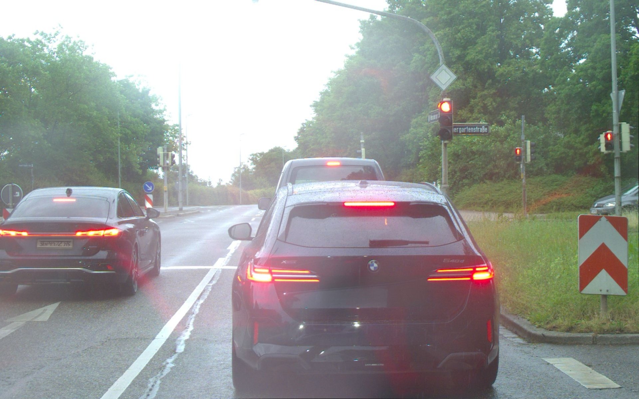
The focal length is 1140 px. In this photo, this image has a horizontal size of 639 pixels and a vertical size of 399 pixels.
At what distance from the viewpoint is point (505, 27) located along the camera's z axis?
2410 inches

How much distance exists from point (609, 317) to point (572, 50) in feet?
168

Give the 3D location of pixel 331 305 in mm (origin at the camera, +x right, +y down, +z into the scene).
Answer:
(93, 698, 7306)

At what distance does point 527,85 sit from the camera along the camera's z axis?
218 feet

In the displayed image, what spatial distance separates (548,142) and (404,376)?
47553mm

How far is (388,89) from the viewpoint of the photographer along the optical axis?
6942 cm

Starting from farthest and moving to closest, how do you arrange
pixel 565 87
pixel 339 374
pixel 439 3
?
pixel 439 3 > pixel 565 87 > pixel 339 374

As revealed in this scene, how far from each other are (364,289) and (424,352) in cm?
56

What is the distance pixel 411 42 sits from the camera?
226 feet

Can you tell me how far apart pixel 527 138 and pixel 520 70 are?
706 centimetres

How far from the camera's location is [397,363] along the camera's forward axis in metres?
7.25

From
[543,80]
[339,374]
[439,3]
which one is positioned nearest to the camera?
[339,374]

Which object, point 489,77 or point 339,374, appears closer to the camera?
point 339,374

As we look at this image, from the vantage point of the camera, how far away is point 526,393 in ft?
26.0

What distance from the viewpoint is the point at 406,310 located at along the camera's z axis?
7.31m

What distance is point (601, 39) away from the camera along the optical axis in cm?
5347

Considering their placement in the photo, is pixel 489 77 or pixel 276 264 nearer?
pixel 276 264

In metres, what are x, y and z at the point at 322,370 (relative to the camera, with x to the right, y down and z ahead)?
(0.04, 1.11, 7.31)

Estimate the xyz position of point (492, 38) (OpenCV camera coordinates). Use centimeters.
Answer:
(939, -839, 6122)

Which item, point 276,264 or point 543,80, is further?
point 543,80

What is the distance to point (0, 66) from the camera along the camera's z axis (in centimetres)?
7437

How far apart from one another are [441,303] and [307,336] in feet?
2.97

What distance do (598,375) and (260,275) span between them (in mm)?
2950
